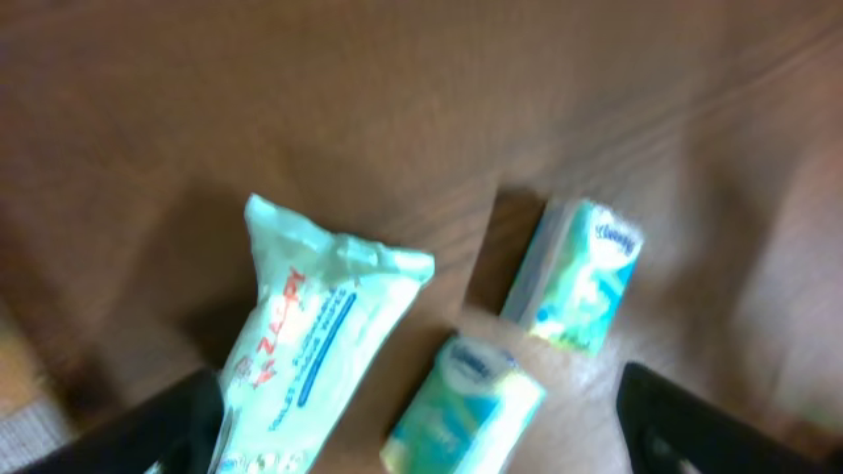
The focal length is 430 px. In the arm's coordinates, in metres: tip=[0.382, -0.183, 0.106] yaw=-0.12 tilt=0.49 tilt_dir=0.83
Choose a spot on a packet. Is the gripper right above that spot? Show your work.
Packet: pixel (340, 283)
Spot straight below the gripper: (362, 311)
Error right in the picture: about -0.008 m
Error up in the picture: about 0.011 m
Picture right, in the arm's axes = (cos(yaw), sin(yaw)) = (cos(-0.12), sin(-0.12)) = (0.993, -0.120)
Picture up, in the arm's axes = (-sin(yaw), cos(yaw)) = (0.120, 0.993)
Move = error right * picture right + error up * picture up = -0.008 * (0.993, -0.120) + 0.011 * (0.120, 0.993) = (-0.007, 0.012) m
Goal = tip + move = (0.382, -0.183) + (-0.007, 0.012) = (0.375, -0.171) m
Distance to move = sqrt((-0.007)^2 + 0.012^2) = 0.014 m
Lined up (within 0.02 m)? 0.014 < 0.02, so yes
